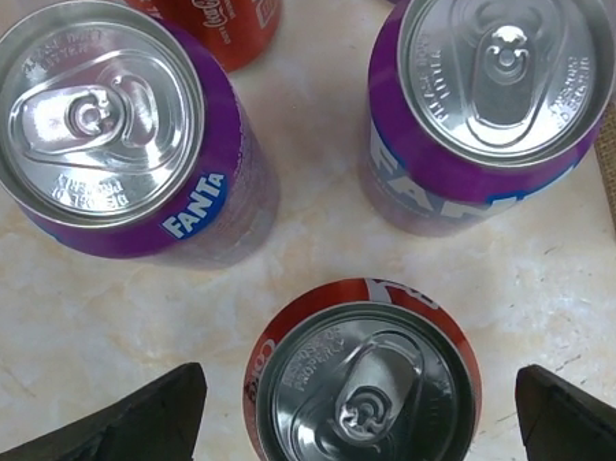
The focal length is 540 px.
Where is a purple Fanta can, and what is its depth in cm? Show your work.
Location: (492, 74)
Opposite edges: (370, 108), (604, 108)
Span in the image = 604 - 370 = 234 px
Actual span: about 5.9 cm
Depth = focal length * actual span / span in the image = 540 * 5.9 / 234 = 13.6 cm
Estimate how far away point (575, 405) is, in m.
0.11
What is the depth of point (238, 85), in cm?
23.9
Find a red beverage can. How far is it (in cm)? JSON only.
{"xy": [364, 379], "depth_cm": 12.9}
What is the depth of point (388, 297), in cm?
13.3
